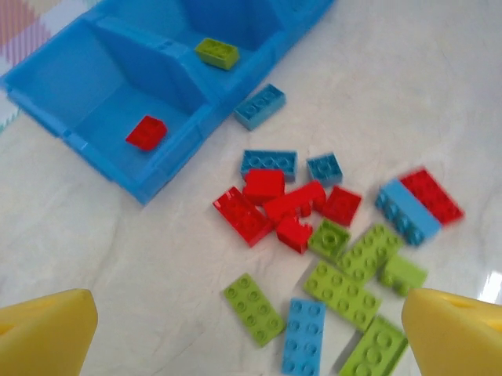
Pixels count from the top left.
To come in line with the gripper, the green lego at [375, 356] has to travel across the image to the left.
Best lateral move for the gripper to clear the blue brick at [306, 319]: left.
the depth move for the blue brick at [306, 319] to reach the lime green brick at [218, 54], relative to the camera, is farther
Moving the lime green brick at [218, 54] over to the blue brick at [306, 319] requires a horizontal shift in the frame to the right.
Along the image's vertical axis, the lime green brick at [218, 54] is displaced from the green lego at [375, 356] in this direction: up.
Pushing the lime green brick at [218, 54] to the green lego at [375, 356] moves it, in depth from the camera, closer
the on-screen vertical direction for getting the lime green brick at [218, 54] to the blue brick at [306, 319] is down
